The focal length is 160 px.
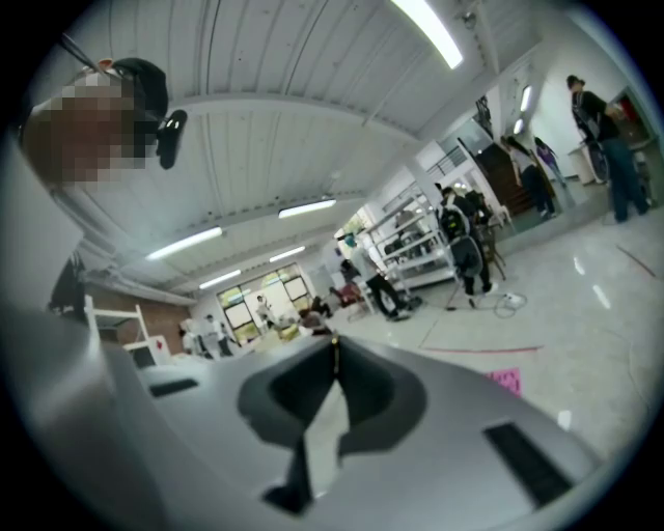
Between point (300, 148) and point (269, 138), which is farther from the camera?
point (300, 148)

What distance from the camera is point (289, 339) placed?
4.628 feet

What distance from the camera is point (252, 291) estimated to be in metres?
4.83

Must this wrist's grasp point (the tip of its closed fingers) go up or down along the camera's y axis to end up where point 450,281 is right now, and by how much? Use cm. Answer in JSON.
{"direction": "down", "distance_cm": 35.7}

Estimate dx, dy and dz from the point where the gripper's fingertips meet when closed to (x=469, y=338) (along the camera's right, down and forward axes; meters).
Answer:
(1.321, 0.718, 1.052)

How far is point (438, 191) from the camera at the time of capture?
8.624 ft

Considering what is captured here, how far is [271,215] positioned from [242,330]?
13.564 ft

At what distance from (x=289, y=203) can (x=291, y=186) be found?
48.9cm

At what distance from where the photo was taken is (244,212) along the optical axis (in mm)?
2517

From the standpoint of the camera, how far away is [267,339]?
123.5 cm

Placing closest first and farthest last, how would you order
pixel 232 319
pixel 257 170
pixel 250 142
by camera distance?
pixel 250 142, pixel 257 170, pixel 232 319

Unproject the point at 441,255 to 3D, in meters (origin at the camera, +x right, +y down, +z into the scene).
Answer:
(1.928, -0.093, 2.536)

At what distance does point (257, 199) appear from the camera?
2.43 m

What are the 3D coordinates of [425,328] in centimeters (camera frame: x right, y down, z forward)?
(118.5, 89.6, 179.7)

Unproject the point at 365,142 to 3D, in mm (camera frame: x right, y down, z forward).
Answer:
(501, -2024, 2261)

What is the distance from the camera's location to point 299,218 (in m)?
3.92

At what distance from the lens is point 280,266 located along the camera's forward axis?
530.9 centimetres

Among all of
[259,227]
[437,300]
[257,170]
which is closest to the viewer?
[257,170]

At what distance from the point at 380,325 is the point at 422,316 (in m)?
0.82

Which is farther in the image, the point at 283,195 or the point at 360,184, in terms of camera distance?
the point at 360,184

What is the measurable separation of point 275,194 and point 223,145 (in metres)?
1.32

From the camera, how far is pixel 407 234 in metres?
3.10

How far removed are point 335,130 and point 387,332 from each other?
3.11 meters

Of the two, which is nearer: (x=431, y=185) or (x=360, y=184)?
(x=431, y=185)

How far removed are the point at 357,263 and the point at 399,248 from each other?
1.39 meters

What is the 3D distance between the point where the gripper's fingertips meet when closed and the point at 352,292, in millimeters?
3807

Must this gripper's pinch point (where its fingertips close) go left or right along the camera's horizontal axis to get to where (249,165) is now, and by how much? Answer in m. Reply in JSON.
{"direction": "left", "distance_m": 1.132}
